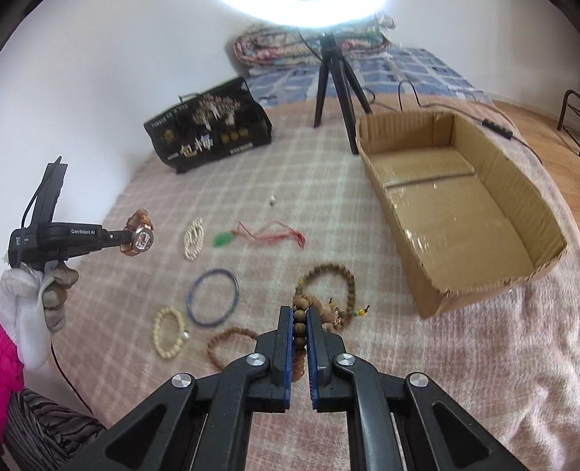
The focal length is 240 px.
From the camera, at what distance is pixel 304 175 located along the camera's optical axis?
33.9 centimetres

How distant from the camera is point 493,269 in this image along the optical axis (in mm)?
166

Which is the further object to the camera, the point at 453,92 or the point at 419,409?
the point at 453,92

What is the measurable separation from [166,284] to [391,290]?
0.275m

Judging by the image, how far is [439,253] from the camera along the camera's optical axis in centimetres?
20.0

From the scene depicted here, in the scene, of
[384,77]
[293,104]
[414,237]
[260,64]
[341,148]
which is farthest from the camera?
[260,64]

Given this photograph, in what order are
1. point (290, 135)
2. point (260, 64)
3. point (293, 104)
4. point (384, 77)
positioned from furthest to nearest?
point (260, 64) > point (384, 77) > point (293, 104) > point (290, 135)

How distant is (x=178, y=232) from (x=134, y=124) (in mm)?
486

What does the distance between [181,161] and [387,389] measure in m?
0.515

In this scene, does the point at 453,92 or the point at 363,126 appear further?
the point at 453,92

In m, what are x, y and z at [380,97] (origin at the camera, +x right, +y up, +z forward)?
(0.208, 0.327, 0.462)

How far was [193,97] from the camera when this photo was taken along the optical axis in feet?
1.164

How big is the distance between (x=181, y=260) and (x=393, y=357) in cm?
28.2

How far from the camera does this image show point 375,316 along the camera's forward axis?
192mm

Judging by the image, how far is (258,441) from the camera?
0.147 meters

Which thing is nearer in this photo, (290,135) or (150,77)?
(290,135)

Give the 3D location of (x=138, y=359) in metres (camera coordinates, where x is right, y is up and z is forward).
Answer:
(-0.195, -0.153, 0.228)

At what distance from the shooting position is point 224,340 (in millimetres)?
217

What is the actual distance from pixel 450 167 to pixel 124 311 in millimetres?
514

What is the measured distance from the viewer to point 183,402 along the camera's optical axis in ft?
0.165

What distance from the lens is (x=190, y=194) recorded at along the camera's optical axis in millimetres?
403

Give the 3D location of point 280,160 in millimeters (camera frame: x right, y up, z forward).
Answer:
(-15, 125, 384)

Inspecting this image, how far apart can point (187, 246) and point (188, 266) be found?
3.5cm
